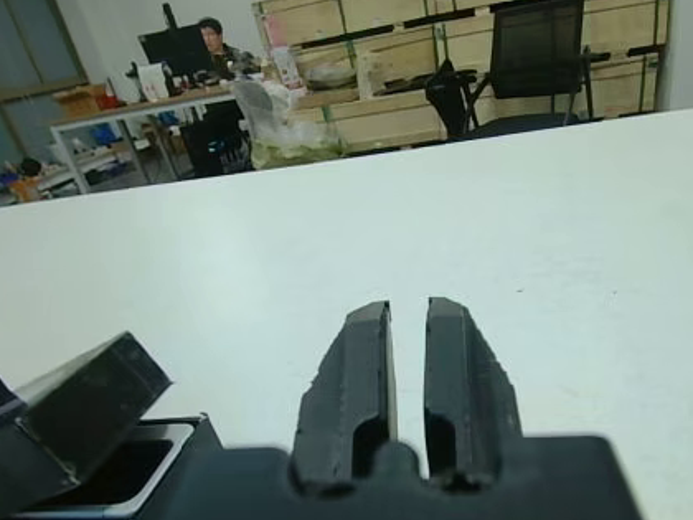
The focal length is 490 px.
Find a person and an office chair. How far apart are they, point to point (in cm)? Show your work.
Person: at (213, 33), depth ≈ 319.9 cm
Office chair: at (533, 58), depth ≈ 207.0 cm
Difference in the image plane ≈ 198.0 cm
Depth difference = 319.9 − 207.0 = 112.9 cm
Distance = √(difference in the image plane² + depth difference²) = √(198.0² + 112.9²) = 227.9 cm
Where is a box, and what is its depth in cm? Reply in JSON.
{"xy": [114, 479], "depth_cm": 16.9}
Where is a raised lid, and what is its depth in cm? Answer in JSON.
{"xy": [22, 438], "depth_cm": 14.2}
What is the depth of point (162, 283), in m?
0.380
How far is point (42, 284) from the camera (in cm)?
42.1
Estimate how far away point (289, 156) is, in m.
2.291
